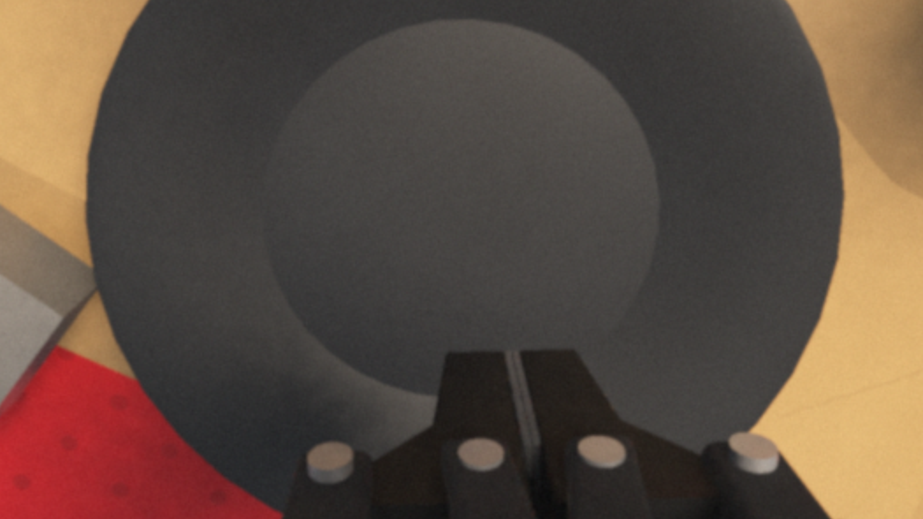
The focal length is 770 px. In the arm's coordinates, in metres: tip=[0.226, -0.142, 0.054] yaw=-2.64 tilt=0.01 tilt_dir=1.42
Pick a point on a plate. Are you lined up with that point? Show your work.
Plate: at (459, 155)
Going straight down, the gripper lands at: (477, 230)
Gap right in the picture: about -0.003 m
Gap up in the picture: about 0.019 m
Picture right, in the arm's axes = (cos(yaw), sin(yaw)) = (cos(-2.64), sin(-2.64)) = (-0.877, -0.481)
Picture up, in the arm's axes = (-sin(yaw), cos(yaw)) = (0.481, -0.877)
Move = gap right * picture right + gap up * picture up = -0.003 * (-0.877, -0.481) + 0.019 * (0.481, -0.877) = (0.012, -0.015) m
Goal = tip + move = (0.226, -0.142) + (0.012, -0.015) = (0.238, -0.157) m
Length of the move = sqrt(0.012^2 + (-0.015)^2) = 0.019 m
Lined up (within 0.02 m)? 0.019 < 0.02, so yes
